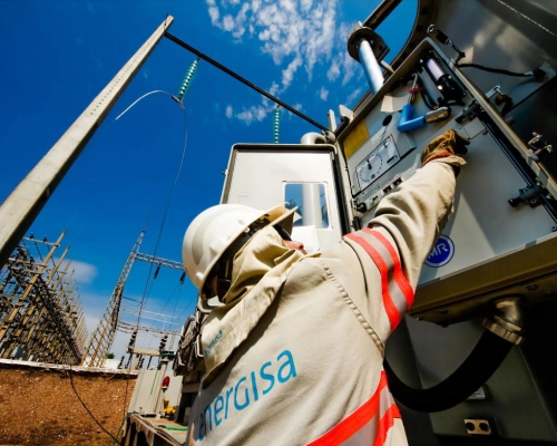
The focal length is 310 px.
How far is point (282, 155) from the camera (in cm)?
132.4
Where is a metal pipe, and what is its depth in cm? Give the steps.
Location: (370, 66)
Opposite edges: (361, 39), (378, 90)
Size in pixels = √((378 − 361)² + (90 − 39)²) = 54 px
True size ≈ 21.7 cm
Distance from the camera = focal length × true size ÷ size in pixels = 310 × 21.7 ÷ 54 = 124.6 cm
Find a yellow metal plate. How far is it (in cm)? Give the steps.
Location: (355, 138)
Opposite edges: (345, 155), (364, 120)
Size in pixels = √((364 − 345)² + (155 − 120)²) = 40 px
True size ≈ 13.7 cm
Distance from the camera = focal length × true size ÷ size in pixels = 310 × 13.7 ÷ 40 = 106.2 cm
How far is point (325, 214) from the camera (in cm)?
119.3
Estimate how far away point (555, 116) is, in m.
0.763
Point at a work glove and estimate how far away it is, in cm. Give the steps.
Location: (447, 149)
Opposite edges: (421, 155), (469, 143)
Size in pixels = √((469 − 421)² + (155 − 143)²) = 49 px
True size ≈ 11.3 cm
Distance from the camera = focal length × true size ÷ size in pixels = 310 × 11.3 ÷ 49 = 71.5 cm
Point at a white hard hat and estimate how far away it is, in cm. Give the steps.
Location: (223, 234)
Opposite edges: (183, 259), (296, 207)
Size in pixels = √((296 − 183)² + (259 − 207)²) = 124 px
True size ≈ 32.3 cm
Distance from the camera = focal length × true size ÷ size in pixels = 310 × 32.3 ÷ 124 = 80.8 cm
